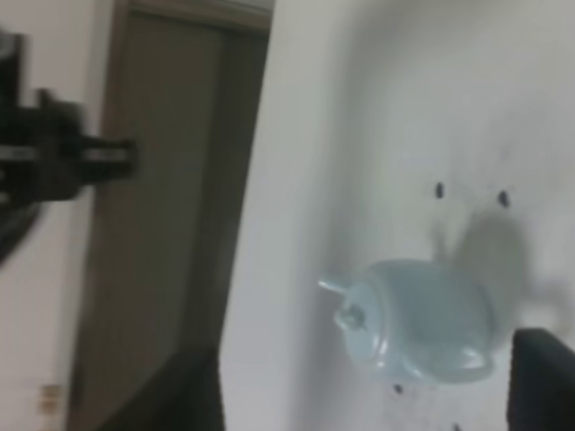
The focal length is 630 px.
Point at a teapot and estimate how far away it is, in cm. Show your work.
Position in the image: (421, 323)
Endpoints: (335, 322), (494, 322)
Size in the image = 494 - 335 = 159 px
Real size ≈ 9.3 cm
Depth = focal length × real size / size in the image = 630 × 9.3 / 159 = 36.8 cm
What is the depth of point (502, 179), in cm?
38.0
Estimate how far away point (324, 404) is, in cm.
58.5
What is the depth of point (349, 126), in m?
0.588
